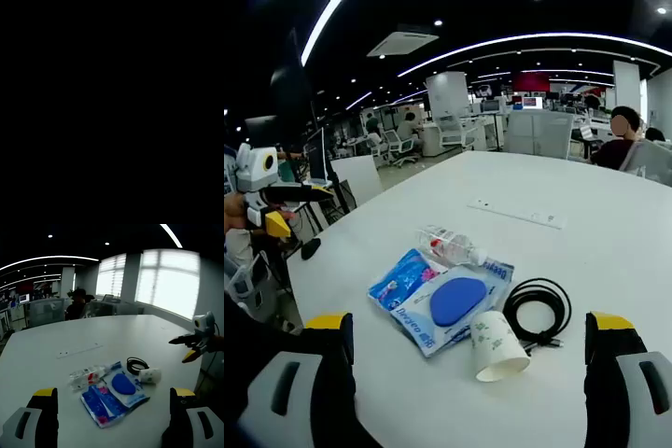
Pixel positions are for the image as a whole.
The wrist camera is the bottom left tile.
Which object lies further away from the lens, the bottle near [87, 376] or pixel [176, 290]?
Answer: pixel [176, 290]
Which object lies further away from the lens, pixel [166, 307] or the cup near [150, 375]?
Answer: pixel [166, 307]
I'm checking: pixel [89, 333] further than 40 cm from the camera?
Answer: yes
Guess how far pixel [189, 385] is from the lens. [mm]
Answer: ~340 mm
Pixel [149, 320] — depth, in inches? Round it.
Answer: ~52 in
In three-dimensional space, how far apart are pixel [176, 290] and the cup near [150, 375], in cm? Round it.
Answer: ~243 cm
